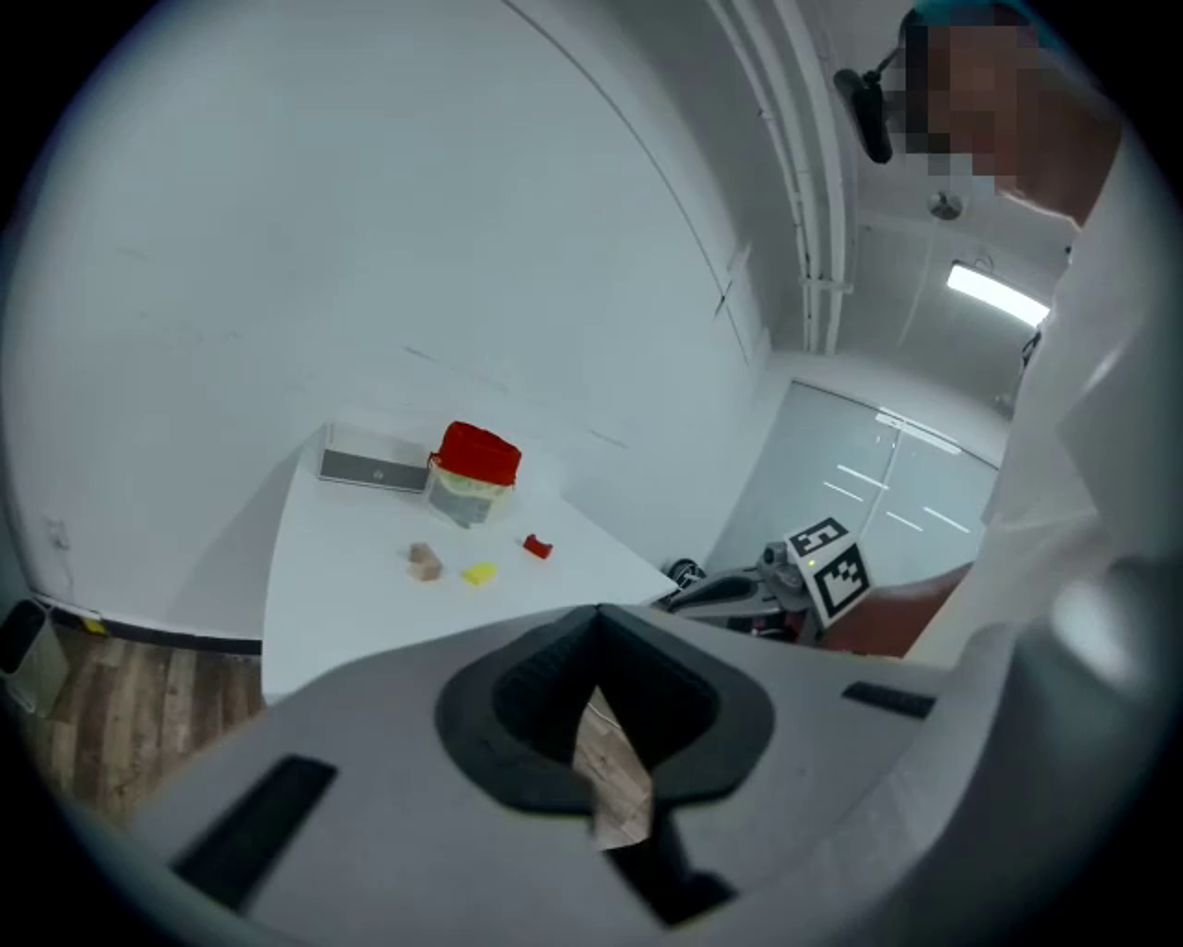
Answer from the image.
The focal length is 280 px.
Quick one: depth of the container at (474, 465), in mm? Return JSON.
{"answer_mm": 531}
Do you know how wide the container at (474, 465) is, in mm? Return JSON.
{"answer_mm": 181}
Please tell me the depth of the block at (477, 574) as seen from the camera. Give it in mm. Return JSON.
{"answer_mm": 432}
